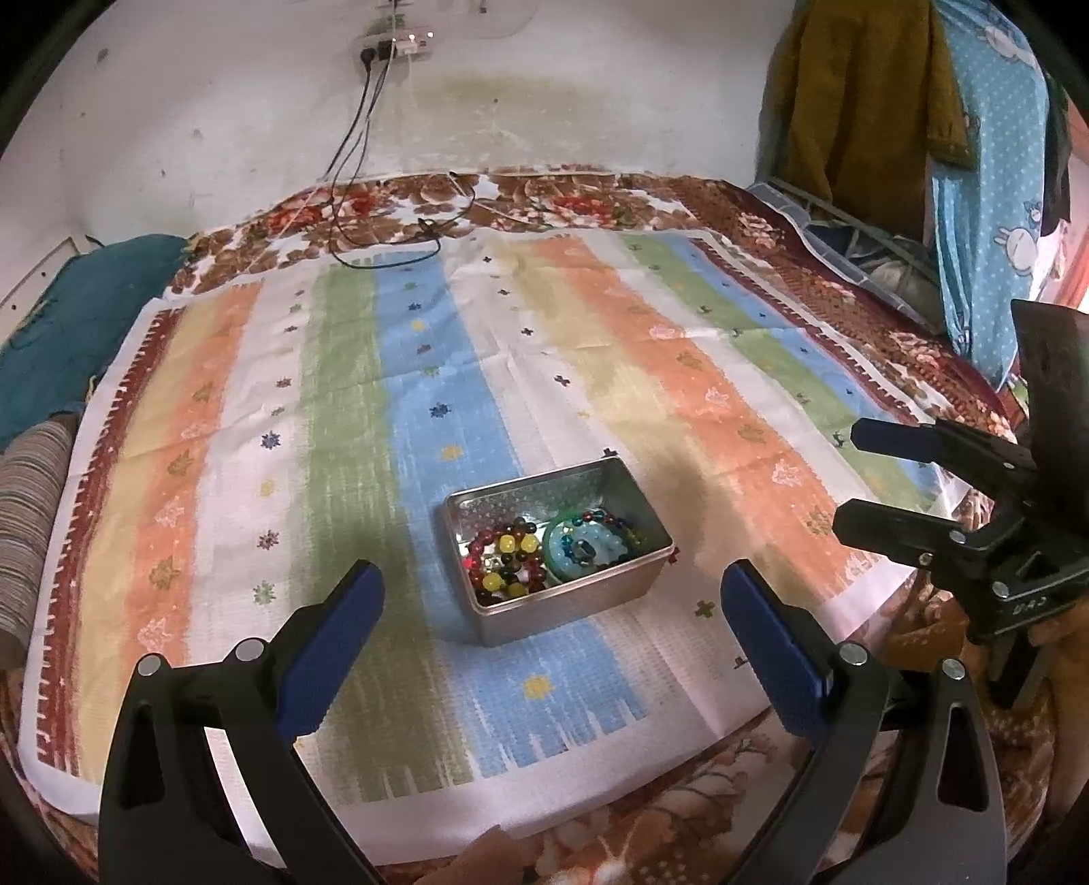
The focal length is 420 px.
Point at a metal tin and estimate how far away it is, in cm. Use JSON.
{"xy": [565, 617], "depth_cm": 27.6}
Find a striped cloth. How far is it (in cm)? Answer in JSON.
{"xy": [613, 355], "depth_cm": 51.8}
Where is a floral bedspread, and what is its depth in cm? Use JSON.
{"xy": [559, 195], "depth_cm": 87.9}
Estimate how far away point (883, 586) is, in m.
0.311
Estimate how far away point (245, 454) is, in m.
0.349
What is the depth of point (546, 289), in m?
0.623
